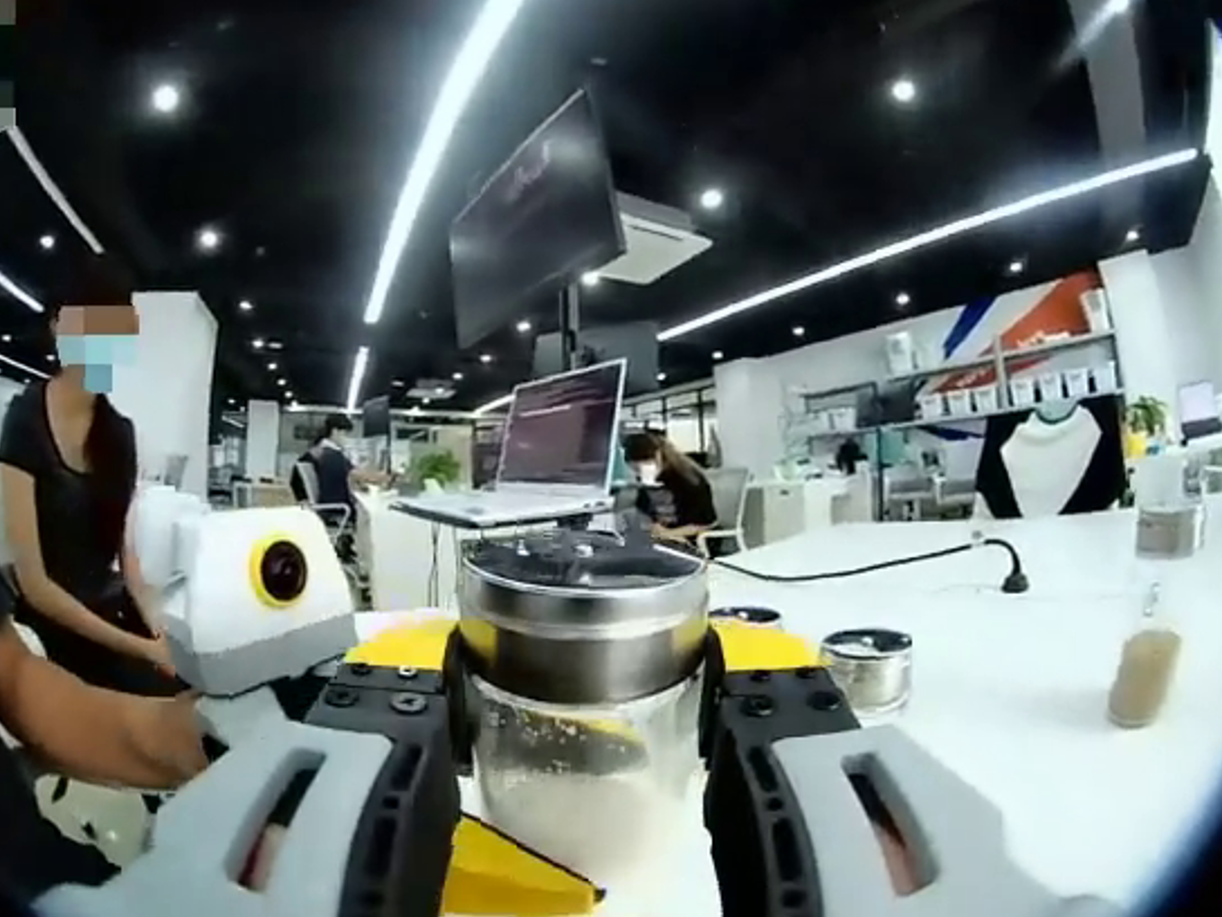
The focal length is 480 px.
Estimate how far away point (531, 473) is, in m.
0.916
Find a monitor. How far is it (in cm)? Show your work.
Pixel: (560, 430)
Endpoints: (554, 483), (566, 373)
Apparent size = √((566 - 554)² + (483 - 373)²) = 111 px
Real size ≈ 21.2 cm
Distance from the camera = focal length · real size / apparent size = 480 · 21.2 / 111 = 91.7 cm
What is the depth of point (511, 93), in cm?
227.4
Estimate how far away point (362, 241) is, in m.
3.562
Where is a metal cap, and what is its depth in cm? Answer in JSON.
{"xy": [576, 616], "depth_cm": 8.2}
